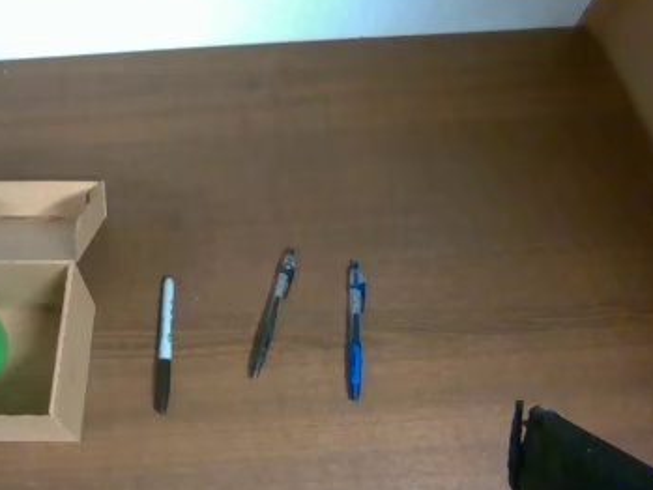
The distance from the camera to the spot at pixel (616, 169) is 76.6cm.
Given the spot at pixel (590, 23) and the spot at pixel (161, 302), the farther one from the lens is the spot at pixel (590, 23).
Relative to the camera, the spot at pixel (629, 197) is deeper than the spot at pixel (476, 352) by 12.1cm.
Taking depth into account, the spot at pixel (161, 302) and the spot at pixel (616, 169) are 54.6cm apart.
Looking through the camera, the spot at pixel (607, 328) is about 66.1cm away.
The depth of the spot at pixel (567, 363) is 63.6cm.
